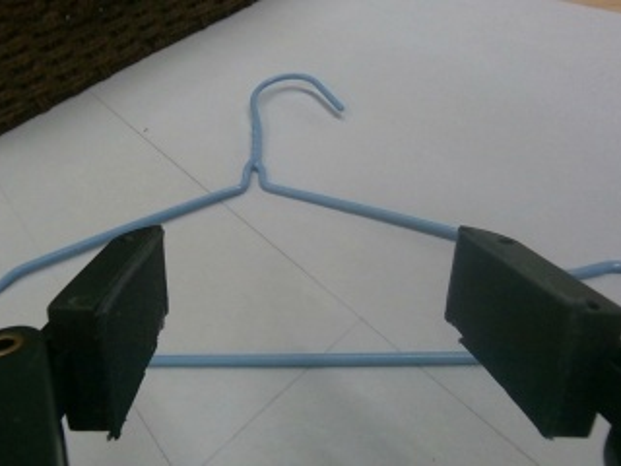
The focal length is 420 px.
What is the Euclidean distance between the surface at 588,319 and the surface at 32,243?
Roughly 25.0 cm
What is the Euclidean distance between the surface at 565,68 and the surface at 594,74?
Roughly 1.6 cm
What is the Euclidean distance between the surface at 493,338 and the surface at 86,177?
Roughly 24.9 cm
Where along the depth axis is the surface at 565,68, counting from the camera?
Roughly 27.9 cm
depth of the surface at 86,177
Roughly 25.2 cm
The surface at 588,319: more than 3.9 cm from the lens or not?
Yes
